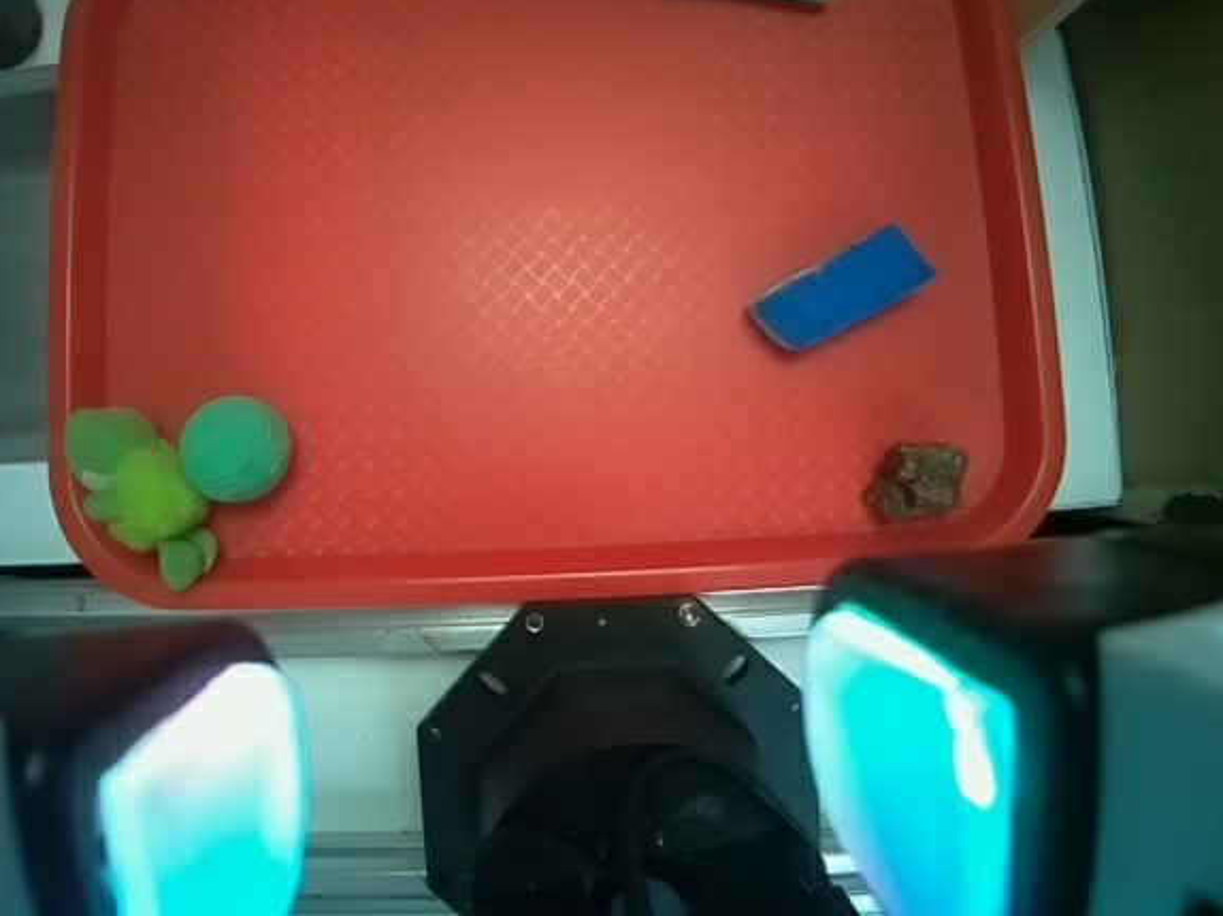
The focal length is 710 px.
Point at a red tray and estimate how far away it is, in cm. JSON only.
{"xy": [552, 567], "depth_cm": 27.4}
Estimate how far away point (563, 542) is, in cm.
28.6
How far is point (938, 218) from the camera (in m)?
0.296
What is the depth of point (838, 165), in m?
0.297
